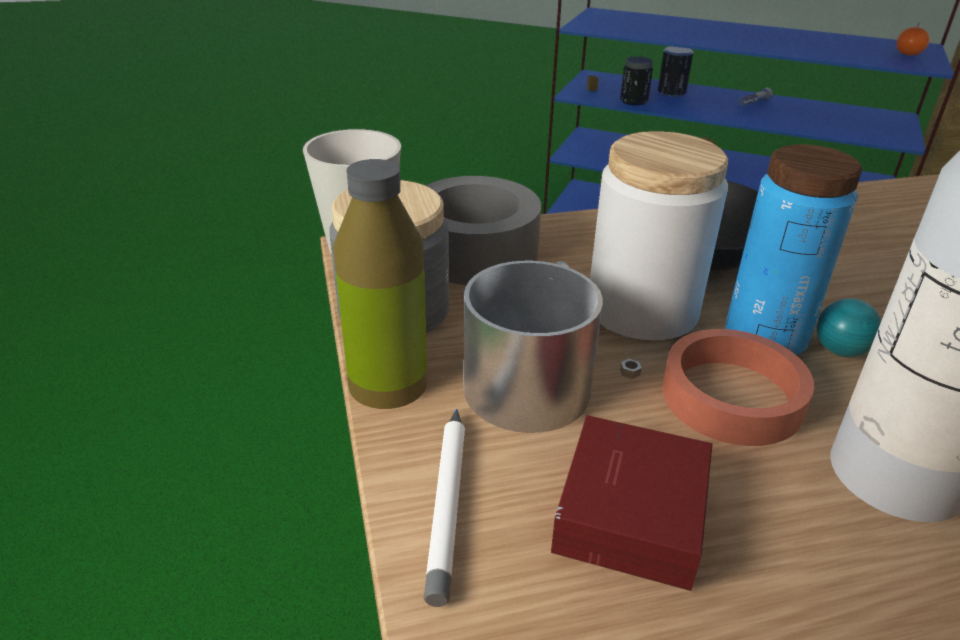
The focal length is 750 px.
For this image, determine the depth of the jar at (657, 233).
Answer: Roughly 49.9 cm.
Find the distance between the mug at (525, 363) and the camera.
Answer: I'd estimate 44.3 cm.
Which of the nut at (630, 368) and the spot at (573, 227) is at the greater distance from the camera?
Answer: The spot at (573, 227) is the farther one.
Along the viewing direction, how far away is the spot at (379, 336)?
Answer: Its depth is about 45.7 cm.
Under 80 cm from the camera, the spot at (666, 87)?
Answer: No.
Is the spot at (943, 393) farther from the camera than the spot at (878, 93)?
Answer: No.
